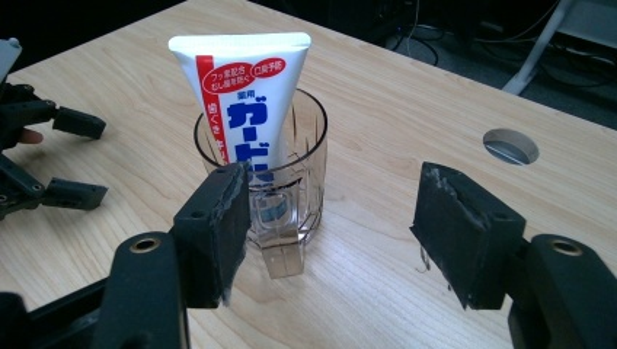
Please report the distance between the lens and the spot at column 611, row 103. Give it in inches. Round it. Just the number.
52
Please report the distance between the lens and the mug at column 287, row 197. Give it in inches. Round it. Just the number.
7
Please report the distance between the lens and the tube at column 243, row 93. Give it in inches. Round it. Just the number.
6
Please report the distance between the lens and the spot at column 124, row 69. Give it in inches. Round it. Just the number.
16
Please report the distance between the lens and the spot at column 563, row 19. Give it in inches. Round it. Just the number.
47
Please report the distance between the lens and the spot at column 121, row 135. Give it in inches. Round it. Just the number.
13
